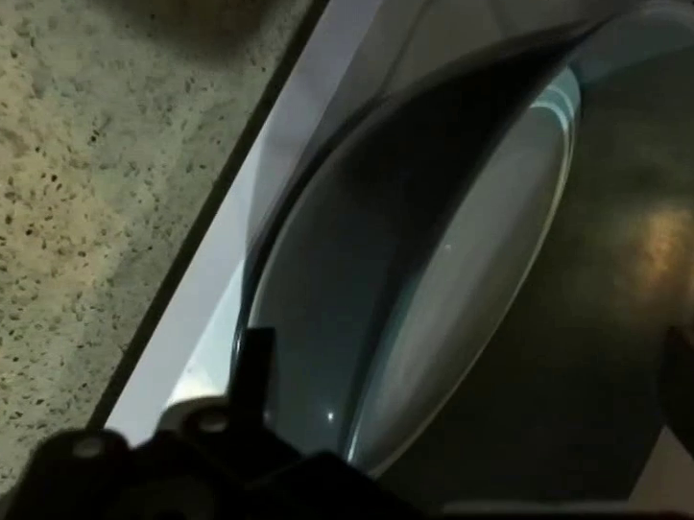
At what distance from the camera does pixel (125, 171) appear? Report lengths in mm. about 311 mm
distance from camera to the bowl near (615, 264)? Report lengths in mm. about 394 mm
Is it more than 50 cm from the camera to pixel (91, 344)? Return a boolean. false
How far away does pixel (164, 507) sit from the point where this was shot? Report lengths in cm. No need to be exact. about 11 cm
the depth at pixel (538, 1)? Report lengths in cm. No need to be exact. about 38 cm
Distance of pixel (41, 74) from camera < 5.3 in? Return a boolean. false
